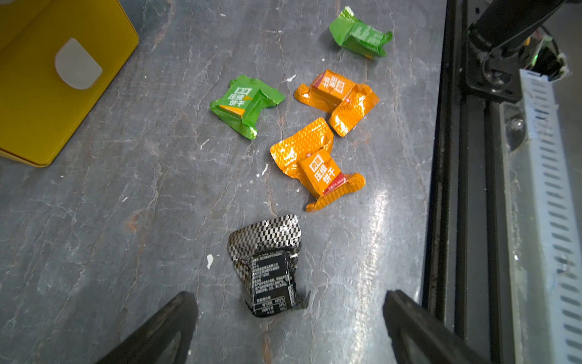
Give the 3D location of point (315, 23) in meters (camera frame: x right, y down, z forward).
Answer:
(0.040, -0.224, 0.304)

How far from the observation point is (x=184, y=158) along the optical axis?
0.219 metres

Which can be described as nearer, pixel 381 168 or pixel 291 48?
pixel 381 168

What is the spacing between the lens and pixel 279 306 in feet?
0.523

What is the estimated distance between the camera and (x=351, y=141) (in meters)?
0.236

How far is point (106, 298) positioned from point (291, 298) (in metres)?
0.157

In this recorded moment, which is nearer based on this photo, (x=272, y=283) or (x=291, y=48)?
(x=272, y=283)

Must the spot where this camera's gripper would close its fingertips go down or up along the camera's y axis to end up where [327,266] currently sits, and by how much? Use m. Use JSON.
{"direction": "down", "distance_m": 0.021}

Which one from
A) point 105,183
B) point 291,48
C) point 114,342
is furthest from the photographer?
point 291,48

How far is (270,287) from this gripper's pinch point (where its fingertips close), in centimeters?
7.5

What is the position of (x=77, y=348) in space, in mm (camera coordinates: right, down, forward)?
(-166, 121, 160)

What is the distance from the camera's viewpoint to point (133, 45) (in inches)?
10.42

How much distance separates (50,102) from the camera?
0.196 metres

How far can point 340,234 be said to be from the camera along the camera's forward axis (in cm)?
19.9

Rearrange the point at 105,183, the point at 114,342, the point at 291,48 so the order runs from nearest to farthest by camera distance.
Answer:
the point at 114,342
the point at 105,183
the point at 291,48

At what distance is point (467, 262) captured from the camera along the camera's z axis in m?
0.193

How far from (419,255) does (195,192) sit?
22.9 cm

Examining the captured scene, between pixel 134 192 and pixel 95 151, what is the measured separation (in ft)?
0.223

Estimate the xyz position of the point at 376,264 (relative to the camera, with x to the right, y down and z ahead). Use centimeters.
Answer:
(8.3, 7.1, 19.1)

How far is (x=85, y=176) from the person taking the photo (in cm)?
20.7

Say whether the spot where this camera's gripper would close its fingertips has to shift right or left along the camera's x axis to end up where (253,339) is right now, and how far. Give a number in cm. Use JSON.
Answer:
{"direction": "left", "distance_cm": 2.9}

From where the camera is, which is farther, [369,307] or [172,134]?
[172,134]

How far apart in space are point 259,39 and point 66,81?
0.220 metres

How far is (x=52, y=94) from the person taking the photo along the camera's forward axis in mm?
195

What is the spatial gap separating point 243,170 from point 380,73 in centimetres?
22.1

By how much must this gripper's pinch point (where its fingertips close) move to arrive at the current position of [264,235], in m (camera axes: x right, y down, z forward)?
(-0.021, -0.008, 0.084)

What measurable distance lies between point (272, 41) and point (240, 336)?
329 mm
